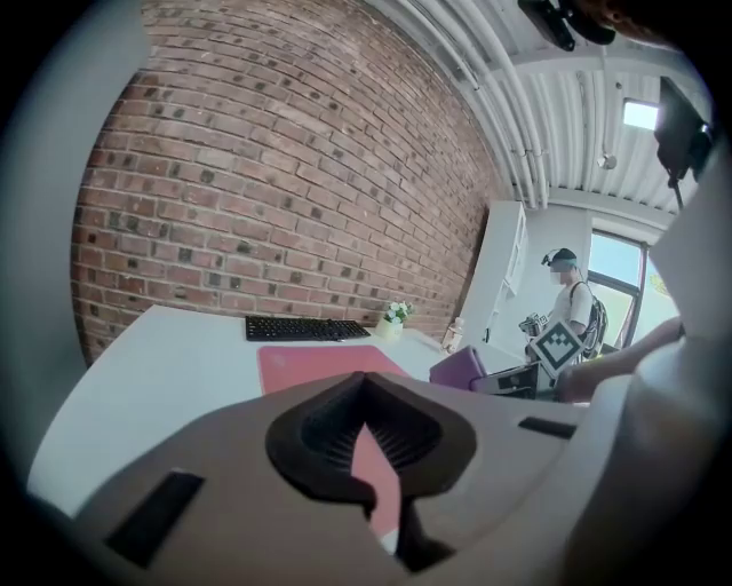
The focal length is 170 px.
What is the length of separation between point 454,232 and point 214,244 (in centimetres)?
129.5

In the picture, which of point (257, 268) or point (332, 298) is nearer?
point (257, 268)

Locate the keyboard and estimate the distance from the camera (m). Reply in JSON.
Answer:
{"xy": [303, 329], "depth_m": 0.544}

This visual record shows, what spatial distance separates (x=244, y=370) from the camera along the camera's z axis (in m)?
0.301

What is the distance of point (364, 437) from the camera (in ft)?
0.794

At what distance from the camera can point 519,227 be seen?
113.8 cm

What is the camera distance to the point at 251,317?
0.483m

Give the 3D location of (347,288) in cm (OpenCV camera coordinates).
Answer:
(-6.9, -0.4, 72.2)

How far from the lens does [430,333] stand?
1.274 metres

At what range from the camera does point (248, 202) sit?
0.430 metres

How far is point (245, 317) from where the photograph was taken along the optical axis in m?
0.475

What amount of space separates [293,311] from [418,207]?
77.3 cm

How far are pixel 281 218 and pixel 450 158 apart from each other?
1.066 meters

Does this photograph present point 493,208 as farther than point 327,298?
Yes

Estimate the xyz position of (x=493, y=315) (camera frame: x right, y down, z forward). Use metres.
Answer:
(1.065, 0.208, 1.214)

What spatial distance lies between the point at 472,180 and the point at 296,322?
5.036 feet

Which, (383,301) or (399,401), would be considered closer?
(399,401)

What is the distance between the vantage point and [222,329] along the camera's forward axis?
15.77 inches
